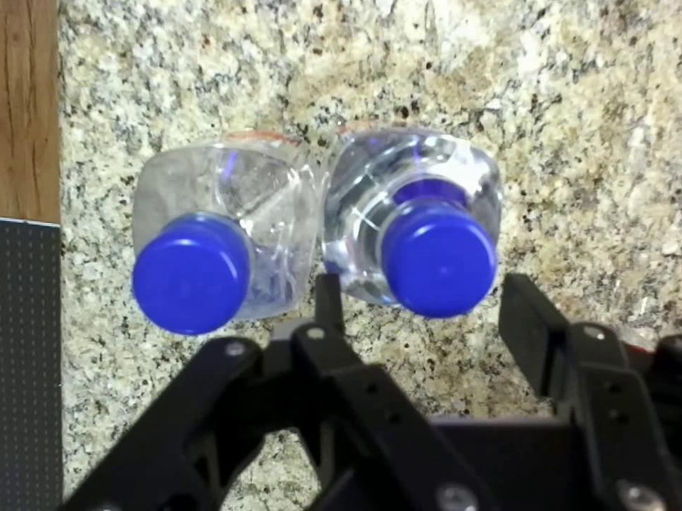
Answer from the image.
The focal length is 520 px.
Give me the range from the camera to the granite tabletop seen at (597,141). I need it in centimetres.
31
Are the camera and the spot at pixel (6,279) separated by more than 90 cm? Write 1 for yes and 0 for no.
1
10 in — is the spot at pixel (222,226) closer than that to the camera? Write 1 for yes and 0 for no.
1
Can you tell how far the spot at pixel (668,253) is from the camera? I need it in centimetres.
33
